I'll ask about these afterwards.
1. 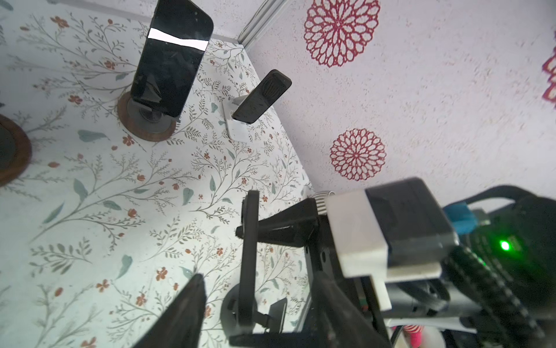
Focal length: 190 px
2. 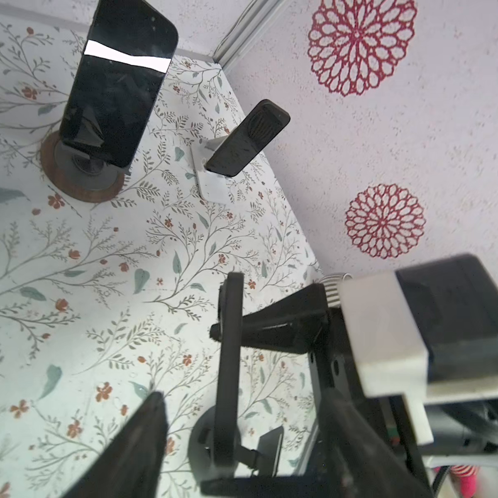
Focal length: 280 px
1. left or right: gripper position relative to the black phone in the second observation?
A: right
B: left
A
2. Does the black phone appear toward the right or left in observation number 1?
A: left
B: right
A
